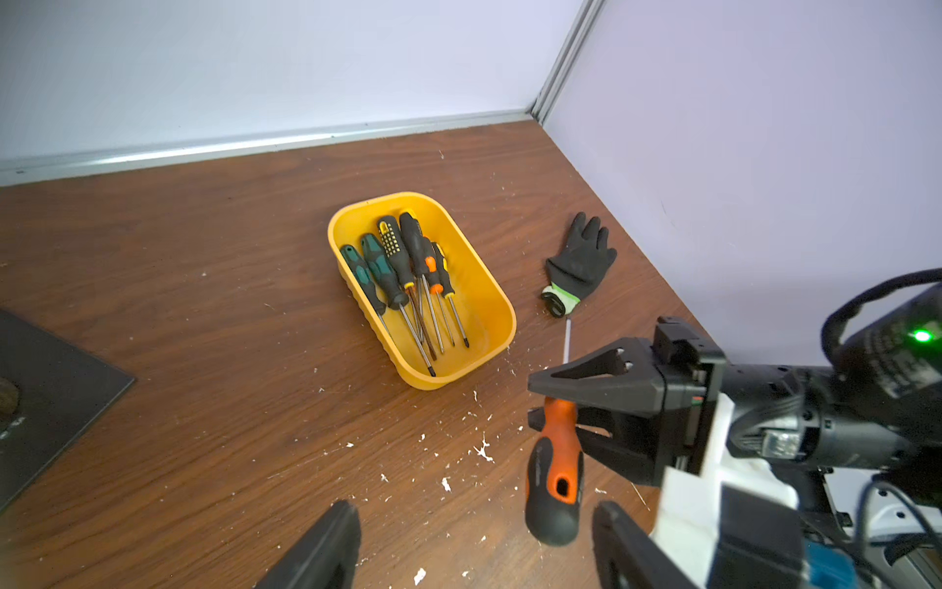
how far is the yellow box located at [488, 317] away from the gripper tips
A rough figure will do. Don't use digits.

Thirty-seven centimetres

